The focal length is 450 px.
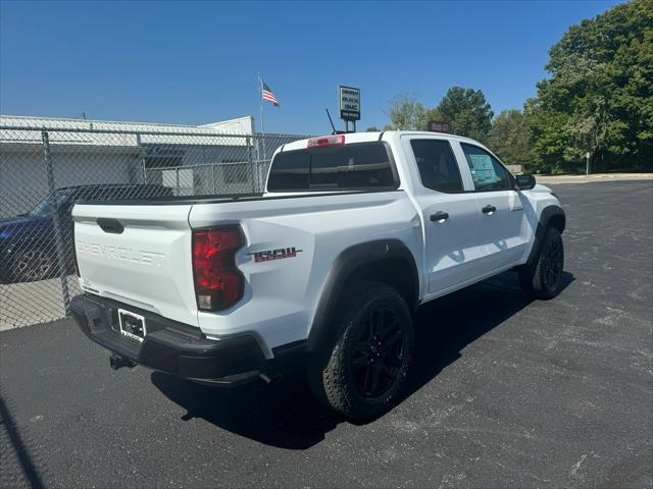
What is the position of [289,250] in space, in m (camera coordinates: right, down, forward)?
(-0.21, 0.03, 2.47)

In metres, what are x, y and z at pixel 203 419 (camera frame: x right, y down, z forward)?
(-0.87, 1.24, 3.14)

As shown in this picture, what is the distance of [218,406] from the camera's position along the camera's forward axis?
3307 mm

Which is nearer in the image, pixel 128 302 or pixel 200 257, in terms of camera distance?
pixel 200 257

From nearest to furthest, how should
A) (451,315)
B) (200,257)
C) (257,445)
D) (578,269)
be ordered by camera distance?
(200,257), (257,445), (451,315), (578,269)

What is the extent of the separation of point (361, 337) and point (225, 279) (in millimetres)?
1130

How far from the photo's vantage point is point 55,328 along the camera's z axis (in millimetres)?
5188

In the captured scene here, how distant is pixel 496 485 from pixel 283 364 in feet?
4.33

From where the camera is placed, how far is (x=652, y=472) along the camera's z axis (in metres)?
2.47

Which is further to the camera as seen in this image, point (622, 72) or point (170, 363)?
point (622, 72)

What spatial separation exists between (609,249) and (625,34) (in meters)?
46.4

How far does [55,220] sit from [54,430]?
3.07 m

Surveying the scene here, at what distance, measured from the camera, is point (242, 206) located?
2.29 metres

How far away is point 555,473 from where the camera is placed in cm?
248

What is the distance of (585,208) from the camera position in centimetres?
1542

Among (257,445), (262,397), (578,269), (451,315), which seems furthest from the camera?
(578,269)

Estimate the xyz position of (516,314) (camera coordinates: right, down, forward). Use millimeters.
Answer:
(2172, 798, 5086)

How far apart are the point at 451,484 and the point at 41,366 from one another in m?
3.75

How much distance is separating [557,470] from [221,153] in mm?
15059

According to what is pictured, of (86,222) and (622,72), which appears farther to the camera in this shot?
(622,72)

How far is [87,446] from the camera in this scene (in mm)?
2855

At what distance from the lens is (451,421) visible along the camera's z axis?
3002mm

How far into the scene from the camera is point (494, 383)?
3.49 meters
